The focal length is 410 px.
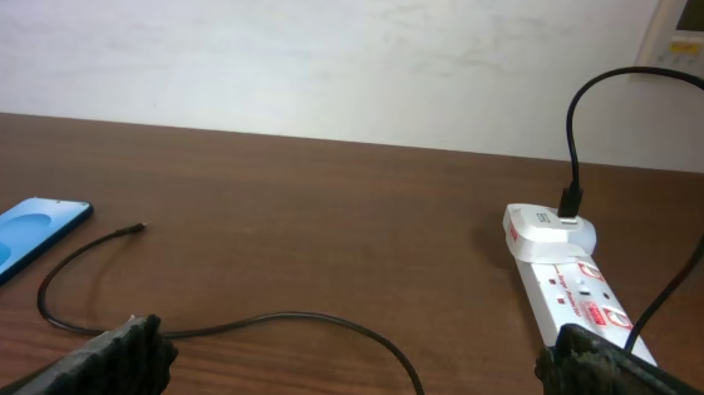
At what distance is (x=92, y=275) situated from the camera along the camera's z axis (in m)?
0.351

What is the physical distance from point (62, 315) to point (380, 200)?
1.047 ft

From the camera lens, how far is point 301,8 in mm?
544

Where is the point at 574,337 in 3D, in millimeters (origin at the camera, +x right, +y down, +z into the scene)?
(47, 30, 85)

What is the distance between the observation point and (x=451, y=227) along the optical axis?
441mm

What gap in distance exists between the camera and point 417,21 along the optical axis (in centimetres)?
53.7

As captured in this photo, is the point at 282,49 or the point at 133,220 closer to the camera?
the point at 133,220

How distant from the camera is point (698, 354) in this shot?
308 millimetres

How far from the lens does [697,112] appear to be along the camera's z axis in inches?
22.01

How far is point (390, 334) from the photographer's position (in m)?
0.312

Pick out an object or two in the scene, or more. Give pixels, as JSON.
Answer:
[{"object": "cable", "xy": [234, 325]}]

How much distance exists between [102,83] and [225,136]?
0.203 metres

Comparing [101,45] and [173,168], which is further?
[101,45]

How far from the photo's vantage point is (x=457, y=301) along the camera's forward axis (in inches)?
13.57

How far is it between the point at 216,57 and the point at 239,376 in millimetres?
465

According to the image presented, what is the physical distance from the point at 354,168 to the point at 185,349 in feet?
1.058

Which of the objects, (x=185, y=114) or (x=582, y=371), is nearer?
(x=582, y=371)

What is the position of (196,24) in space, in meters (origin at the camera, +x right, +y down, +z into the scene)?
(-0.217, -0.242, 0.567)
